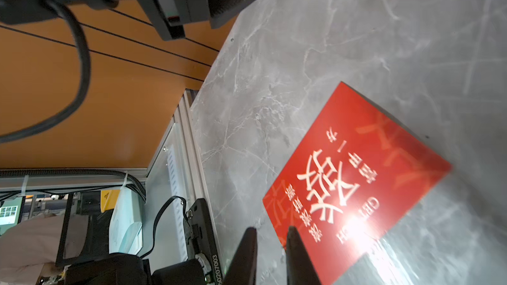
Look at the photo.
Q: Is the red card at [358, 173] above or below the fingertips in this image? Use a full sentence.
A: In the image, the red card at [358, 173] is above the fingertips.
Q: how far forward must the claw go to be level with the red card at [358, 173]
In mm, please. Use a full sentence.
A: The remaining forward travel before the fingers are even with the red card at [358, 173] is 64 mm.
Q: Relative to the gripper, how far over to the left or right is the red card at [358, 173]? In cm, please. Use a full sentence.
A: The sideways correction needed to align the end effector with the red card at [358, 173] is 6.5 cm right.
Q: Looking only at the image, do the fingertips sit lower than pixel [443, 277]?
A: No.
